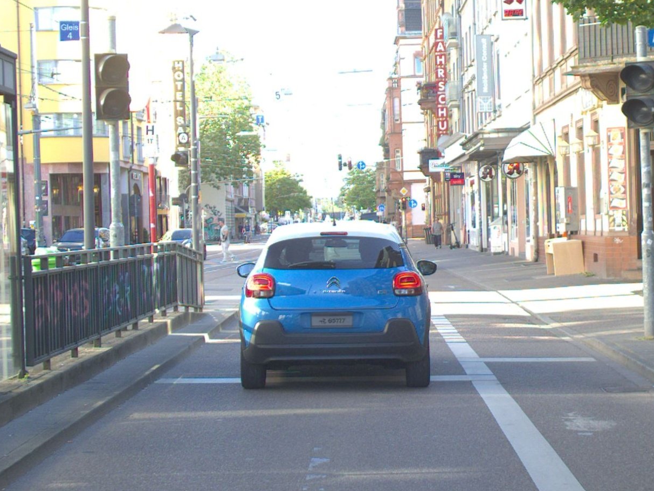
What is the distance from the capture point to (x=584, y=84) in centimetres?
4259

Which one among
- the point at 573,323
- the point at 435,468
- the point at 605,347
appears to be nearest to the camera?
the point at 435,468

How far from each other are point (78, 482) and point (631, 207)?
27484 millimetres

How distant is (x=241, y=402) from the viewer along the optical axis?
15.1m

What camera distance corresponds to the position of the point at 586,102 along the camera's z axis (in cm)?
4326

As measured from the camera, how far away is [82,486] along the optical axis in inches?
420

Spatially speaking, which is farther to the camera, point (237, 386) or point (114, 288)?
point (114, 288)

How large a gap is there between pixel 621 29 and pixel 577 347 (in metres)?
16.3

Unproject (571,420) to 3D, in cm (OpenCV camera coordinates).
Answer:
(180, 128, 1355)

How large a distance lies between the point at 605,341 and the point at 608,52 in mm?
15333

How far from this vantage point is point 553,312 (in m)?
28.3

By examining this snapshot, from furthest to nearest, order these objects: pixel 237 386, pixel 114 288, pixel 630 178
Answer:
pixel 630 178 > pixel 114 288 > pixel 237 386

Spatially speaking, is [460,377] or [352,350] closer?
[352,350]

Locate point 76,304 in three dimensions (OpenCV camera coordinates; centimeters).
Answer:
(-215, 50, 1594)

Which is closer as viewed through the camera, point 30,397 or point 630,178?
point 30,397

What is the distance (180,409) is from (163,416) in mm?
414

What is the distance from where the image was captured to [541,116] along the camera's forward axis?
54.5 meters

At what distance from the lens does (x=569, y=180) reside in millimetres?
48248

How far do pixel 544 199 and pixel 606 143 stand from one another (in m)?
15.3

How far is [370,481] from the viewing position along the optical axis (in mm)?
10739

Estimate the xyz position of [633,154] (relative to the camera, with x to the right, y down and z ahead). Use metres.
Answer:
(6.17, -1.82, 37.07)

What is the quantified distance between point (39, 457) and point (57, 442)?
68 centimetres

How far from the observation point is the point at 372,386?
1646 centimetres
